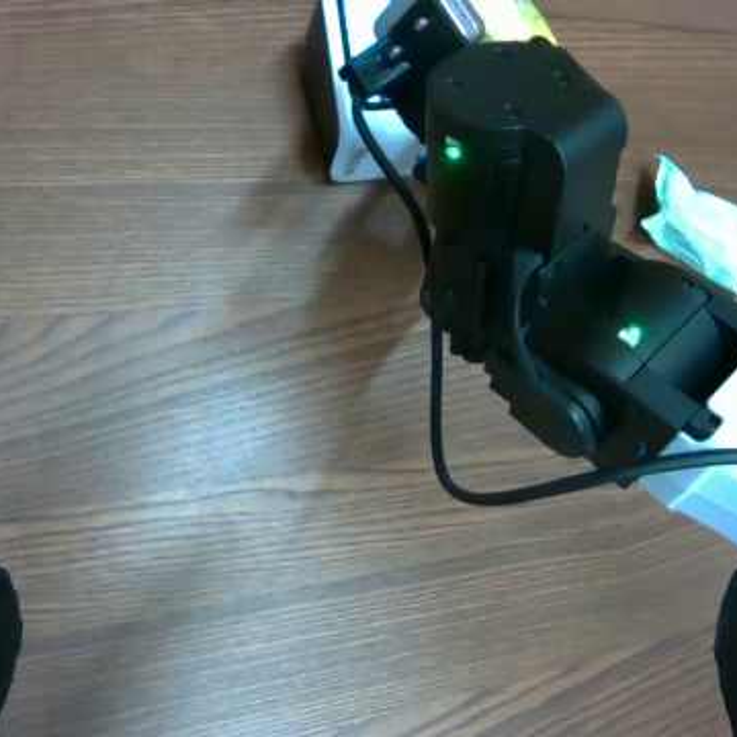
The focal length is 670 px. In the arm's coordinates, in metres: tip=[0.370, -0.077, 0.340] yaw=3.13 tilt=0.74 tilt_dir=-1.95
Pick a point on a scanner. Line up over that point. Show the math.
Scanner: pixel (359, 144)
Where the gripper would land: (180, 541)
Gap right in the picture ≈ 0.098 m
Gap up in the picture ≈ 0.266 m
Picture right, in the arm's axes = (cos(yaw), sin(yaw)) = (cos(3.13), sin(3.13)) = (-1.000, 0.012)
Picture up, in the arm's axes = (-sin(yaw), cos(yaw)) = (-0.012, -1.000)
Move = gap right · picture right + gap up · picture up = 0.098 · (-1.000, 0.012) + 0.266 · (-0.012, -1.000) = (-0.101, -0.265) m
Target = tip + move = (0.370, -0.077) + (-0.101, -0.265) = (0.269, -0.342) m
Distance to move = √((-0.101)² + (-0.265)²) = 0.284 m
Lined up to begin with (within 0.02 m)? 0.284 ≥ 0.02, so no
